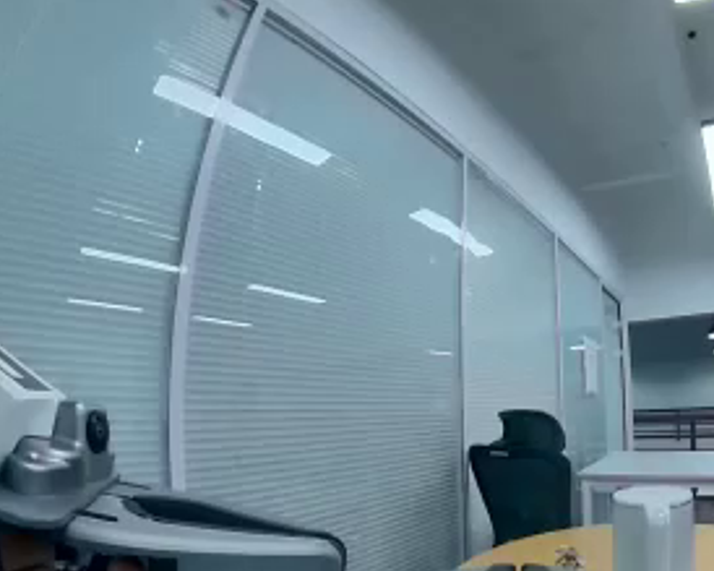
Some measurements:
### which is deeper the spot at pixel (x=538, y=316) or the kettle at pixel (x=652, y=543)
The spot at pixel (x=538, y=316).

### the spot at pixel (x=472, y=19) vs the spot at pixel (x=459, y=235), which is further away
The spot at pixel (x=472, y=19).

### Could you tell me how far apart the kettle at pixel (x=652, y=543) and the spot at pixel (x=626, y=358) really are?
3.90 m.

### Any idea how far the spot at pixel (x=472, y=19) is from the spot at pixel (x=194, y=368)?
2.39 m.

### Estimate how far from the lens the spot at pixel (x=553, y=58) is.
2.36 m.

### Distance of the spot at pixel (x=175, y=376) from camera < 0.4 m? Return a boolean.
False

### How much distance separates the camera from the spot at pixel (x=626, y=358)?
3.38 m.

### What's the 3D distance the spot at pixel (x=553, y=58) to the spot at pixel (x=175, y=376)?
2.79 m.

